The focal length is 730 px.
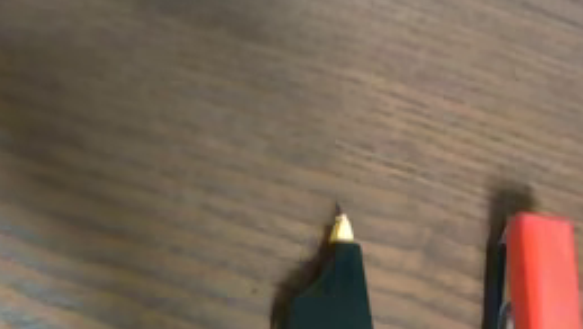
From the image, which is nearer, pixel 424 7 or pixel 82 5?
pixel 82 5

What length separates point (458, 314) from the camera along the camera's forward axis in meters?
0.326

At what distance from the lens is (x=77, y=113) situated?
288 millimetres

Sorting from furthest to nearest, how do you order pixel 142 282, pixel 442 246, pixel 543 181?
pixel 543 181 > pixel 442 246 > pixel 142 282

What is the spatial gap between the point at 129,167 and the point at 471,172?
152mm

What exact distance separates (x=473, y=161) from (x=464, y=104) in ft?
0.085

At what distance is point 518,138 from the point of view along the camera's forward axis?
353 millimetres

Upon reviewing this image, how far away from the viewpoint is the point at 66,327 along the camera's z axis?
270 mm

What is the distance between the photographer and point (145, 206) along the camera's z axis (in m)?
0.290

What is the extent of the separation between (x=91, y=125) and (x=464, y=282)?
17.3 centimetres

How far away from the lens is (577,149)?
0.362 metres

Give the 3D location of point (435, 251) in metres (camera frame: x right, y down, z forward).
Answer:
(0.060, 0.038, 0.328)

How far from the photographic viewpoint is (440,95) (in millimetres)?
344

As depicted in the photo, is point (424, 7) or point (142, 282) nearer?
point (142, 282)

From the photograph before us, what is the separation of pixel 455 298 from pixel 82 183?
16.6cm

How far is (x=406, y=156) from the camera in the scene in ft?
1.091

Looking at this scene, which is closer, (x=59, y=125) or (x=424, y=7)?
(x=59, y=125)

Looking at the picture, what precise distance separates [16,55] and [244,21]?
98 millimetres

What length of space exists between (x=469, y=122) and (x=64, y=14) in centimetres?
18.4

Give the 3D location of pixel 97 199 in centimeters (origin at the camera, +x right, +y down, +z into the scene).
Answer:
(-7.8, 1.4, 28.4)

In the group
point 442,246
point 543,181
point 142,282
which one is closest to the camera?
point 142,282

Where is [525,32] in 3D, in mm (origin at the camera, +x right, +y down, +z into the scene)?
(106, -61, 366)

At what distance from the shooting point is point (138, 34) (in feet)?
0.996
